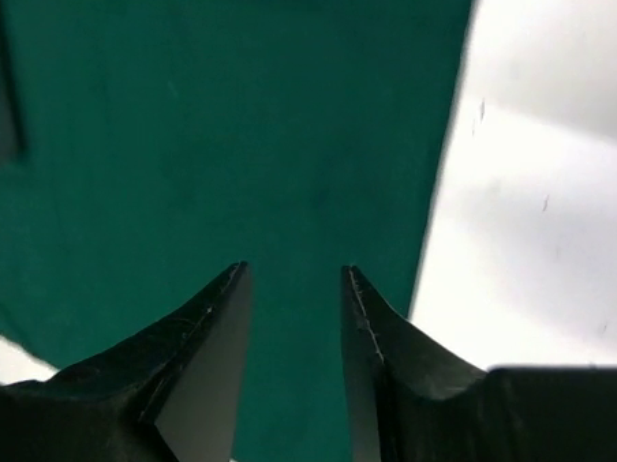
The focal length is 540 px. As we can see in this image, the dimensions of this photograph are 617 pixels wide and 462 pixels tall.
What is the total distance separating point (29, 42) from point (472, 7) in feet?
0.76

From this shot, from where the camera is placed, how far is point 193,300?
11.4 centimetres

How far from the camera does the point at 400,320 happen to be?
0.336 ft

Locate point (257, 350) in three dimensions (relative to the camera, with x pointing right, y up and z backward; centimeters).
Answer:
(-3.0, -7.0, -31.9)

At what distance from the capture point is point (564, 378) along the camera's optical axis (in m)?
0.03

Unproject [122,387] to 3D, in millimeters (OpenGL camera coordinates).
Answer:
(-23, -19, -67)

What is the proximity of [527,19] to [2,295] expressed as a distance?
415 millimetres

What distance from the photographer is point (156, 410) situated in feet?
0.22

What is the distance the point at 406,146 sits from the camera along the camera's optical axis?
219mm

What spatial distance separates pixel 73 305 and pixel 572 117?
33.8 centimetres

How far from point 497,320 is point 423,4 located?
139 mm

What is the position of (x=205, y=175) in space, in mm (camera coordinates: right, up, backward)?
(-52, 29, -273)

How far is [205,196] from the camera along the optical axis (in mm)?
279

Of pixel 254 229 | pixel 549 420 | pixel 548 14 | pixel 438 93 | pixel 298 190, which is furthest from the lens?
pixel 254 229

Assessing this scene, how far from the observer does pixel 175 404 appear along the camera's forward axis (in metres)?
0.08

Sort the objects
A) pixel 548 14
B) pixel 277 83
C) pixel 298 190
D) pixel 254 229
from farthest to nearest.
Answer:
1. pixel 254 229
2. pixel 298 190
3. pixel 277 83
4. pixel 548 14

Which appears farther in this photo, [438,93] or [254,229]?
[254,229]

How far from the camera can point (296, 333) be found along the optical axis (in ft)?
0.97

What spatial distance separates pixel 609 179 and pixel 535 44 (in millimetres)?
56

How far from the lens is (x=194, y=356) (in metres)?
0.09

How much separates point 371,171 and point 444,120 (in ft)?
0.13

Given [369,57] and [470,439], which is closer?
[470,439]
